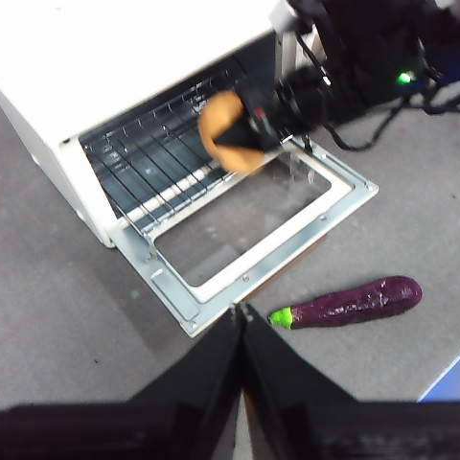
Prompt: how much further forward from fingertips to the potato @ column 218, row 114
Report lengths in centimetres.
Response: 36.6 centimetres forward.

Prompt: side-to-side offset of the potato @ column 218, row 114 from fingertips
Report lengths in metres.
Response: Should be 0.025 metres left.

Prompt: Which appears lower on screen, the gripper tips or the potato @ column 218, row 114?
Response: The gripper tips are lower in the picture.

